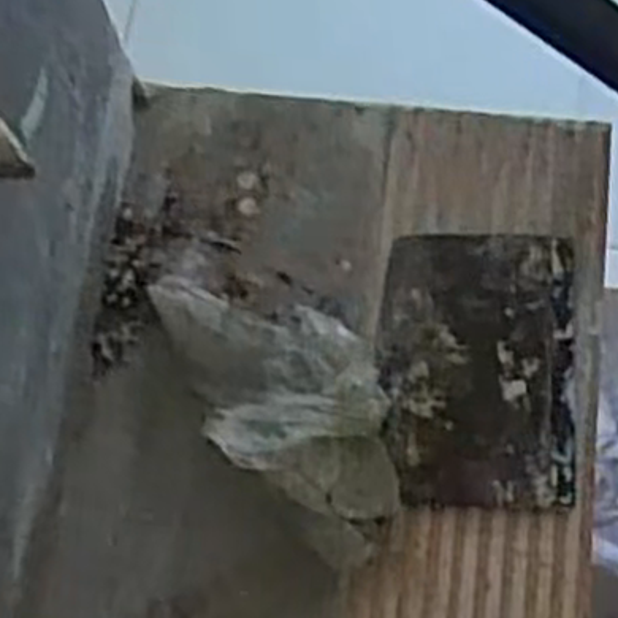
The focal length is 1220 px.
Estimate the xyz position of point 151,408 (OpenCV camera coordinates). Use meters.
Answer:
(-0.065, 0.041, 0.512)

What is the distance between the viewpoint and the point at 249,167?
0.550 metres

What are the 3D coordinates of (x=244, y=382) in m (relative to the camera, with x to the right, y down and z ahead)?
(-0.026, 0.030, 0.507)

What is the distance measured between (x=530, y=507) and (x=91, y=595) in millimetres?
179

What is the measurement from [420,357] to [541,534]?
0.088 meters

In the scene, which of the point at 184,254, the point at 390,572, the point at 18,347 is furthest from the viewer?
the point at 184,254

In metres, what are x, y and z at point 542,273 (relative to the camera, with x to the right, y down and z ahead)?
(0.101, -0.015, 0.521)

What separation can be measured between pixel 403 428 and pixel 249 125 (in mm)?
158

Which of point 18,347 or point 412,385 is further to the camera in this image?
point 412,385

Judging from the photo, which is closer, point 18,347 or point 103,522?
point 18,347

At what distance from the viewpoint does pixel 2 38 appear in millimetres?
396

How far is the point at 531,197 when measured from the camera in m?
0.534

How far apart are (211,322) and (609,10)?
0.701 ft

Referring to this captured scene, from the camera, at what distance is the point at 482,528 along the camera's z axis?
48.8cm

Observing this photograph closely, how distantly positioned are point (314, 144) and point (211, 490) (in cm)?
16.2

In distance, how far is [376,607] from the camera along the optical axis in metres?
0.485

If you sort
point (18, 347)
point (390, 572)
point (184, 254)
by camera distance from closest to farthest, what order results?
point (18, 347) < point (390, 572) < point (184, 254)

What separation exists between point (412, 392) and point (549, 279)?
0.256 feet

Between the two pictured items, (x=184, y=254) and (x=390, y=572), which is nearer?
(x=390, y=572)

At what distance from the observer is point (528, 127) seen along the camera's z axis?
541 mm

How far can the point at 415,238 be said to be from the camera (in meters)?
0.532

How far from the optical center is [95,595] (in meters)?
0.498

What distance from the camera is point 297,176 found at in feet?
1.797
